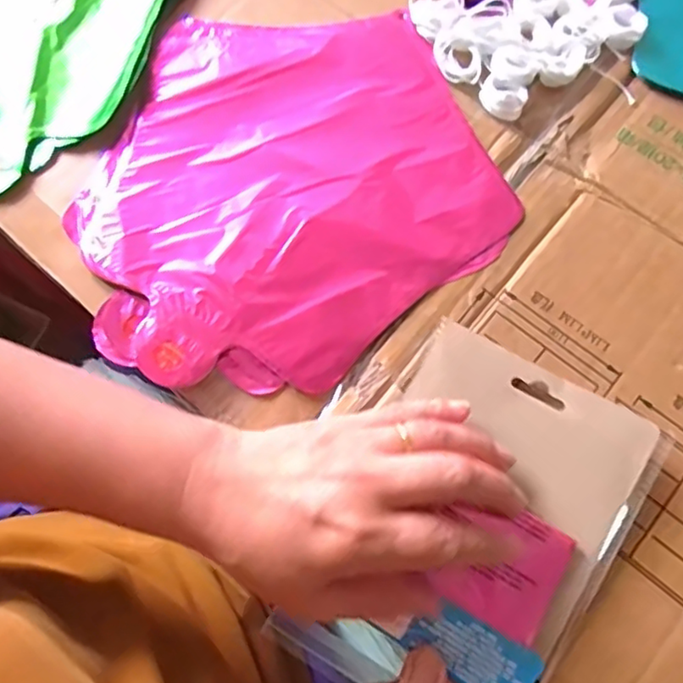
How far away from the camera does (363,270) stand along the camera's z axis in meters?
0.339

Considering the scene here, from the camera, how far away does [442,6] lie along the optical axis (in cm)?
38.2

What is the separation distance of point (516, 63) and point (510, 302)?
0.151 meters

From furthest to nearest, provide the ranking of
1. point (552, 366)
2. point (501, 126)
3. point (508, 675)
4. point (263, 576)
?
point (501, 126) > point (552, 366) > point (508, 675) > point (263, 576)

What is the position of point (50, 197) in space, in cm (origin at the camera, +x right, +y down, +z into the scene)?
(-17.0, -8.4, 34.8)

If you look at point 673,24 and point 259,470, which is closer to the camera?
point 259,470

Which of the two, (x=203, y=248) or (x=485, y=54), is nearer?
(x=203, y=248)

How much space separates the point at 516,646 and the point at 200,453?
166mm

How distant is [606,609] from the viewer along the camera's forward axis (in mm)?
294

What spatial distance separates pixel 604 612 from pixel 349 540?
13.9 centimetres

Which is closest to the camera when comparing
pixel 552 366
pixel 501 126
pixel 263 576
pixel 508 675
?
pixel 263 576

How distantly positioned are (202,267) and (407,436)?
14.7 centimetres

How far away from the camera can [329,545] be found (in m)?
0.243

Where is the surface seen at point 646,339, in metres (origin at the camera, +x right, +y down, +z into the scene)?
(0.160, -0.001, 0.332)

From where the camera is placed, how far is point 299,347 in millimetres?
324

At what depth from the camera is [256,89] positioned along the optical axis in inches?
14.72

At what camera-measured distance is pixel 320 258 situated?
13.35 inches

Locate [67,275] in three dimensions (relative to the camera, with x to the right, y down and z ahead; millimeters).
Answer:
(-153, -37, 335)

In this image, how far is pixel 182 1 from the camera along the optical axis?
396 millimetres

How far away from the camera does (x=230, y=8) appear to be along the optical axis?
1.316 ft

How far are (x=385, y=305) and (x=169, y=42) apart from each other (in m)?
0.224

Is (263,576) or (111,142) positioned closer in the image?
(263,576)

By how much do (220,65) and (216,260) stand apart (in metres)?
0.138
